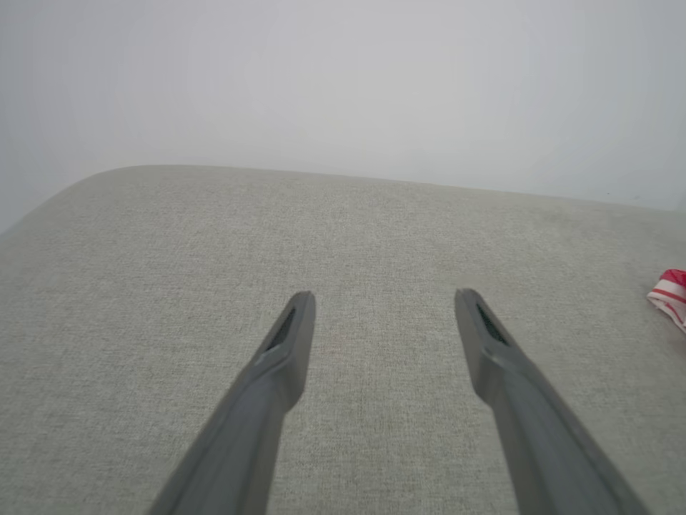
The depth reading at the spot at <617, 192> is 64.7 centimeters.
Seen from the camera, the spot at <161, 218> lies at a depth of 36.1 centimeters.
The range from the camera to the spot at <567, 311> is 25.8 centimeters.
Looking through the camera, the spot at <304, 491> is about 17.4 centimeters away.
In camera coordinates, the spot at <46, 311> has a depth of 26.3 centimeters.
